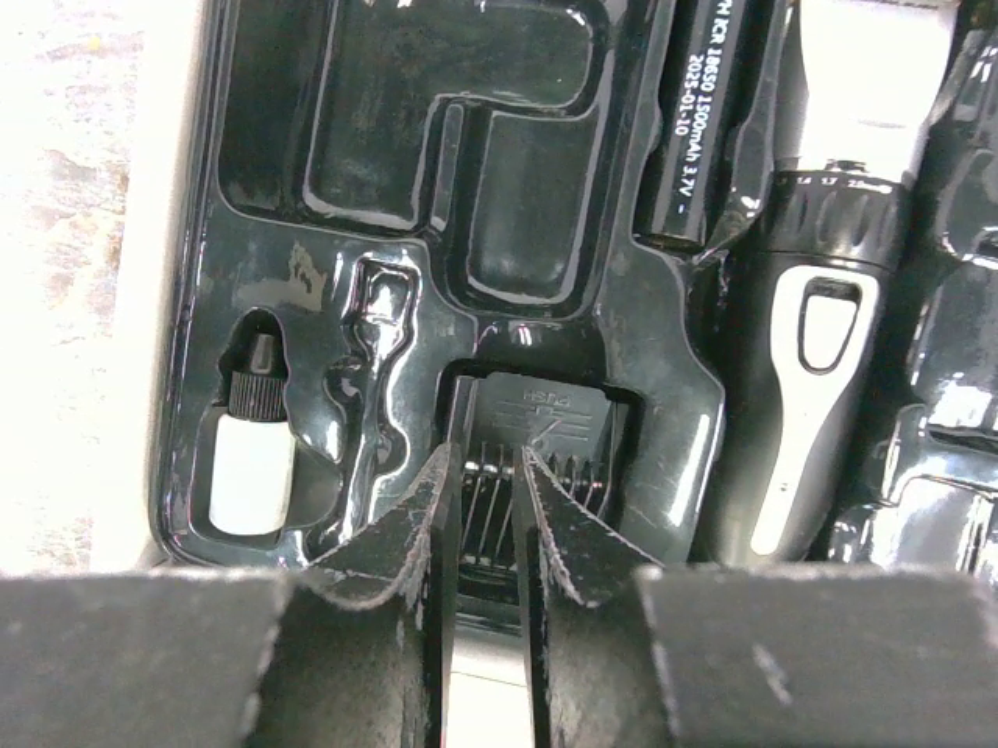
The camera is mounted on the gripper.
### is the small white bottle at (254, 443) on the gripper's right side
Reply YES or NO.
NO

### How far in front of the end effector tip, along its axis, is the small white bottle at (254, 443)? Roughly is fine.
Still 0.01 m.

